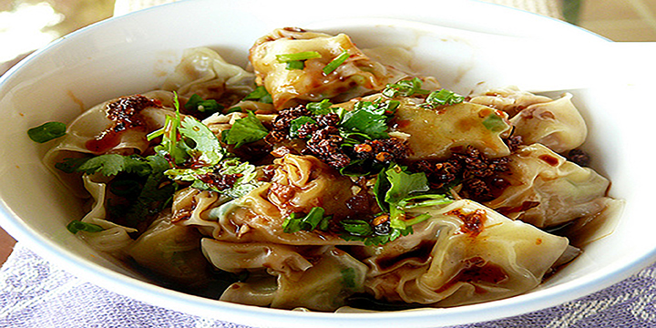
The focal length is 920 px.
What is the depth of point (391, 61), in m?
0.292
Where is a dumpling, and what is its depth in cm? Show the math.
Location: (463, 258)
Edges: (368, 274), (567, 243)
Apparent span = √((567 − 368)² + (274 − 243)²) = 201 px
Actual span ≈ 5.0 cm
Depth = focal length × actual span / apparent span = 920 × 5.0 / 201 = 22.9 cm
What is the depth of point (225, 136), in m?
0.249
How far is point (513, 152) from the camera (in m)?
0.250
